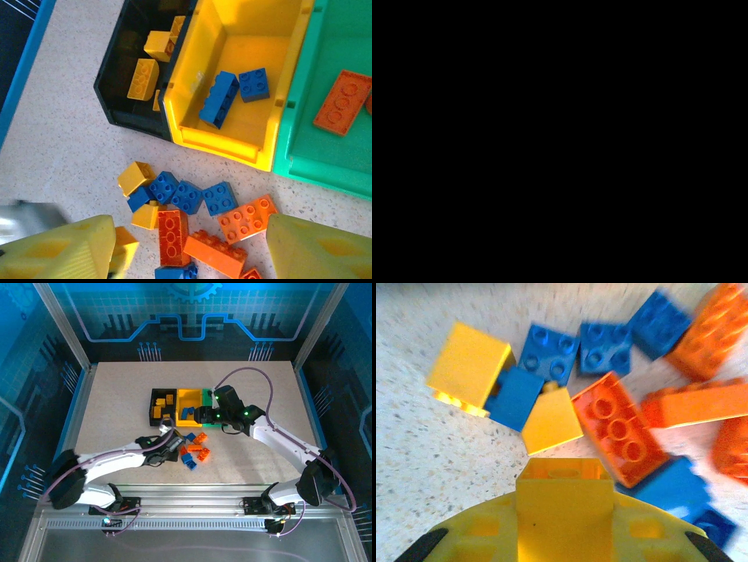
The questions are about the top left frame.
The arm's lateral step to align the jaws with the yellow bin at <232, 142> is 0.046 m to the right.
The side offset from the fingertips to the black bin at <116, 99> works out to 0.106 m to the left.
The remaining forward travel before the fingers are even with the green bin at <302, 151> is 0.147 m.
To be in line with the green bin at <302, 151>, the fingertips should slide 0.123 m to the right.
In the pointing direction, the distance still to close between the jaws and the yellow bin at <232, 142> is 0.145 m.
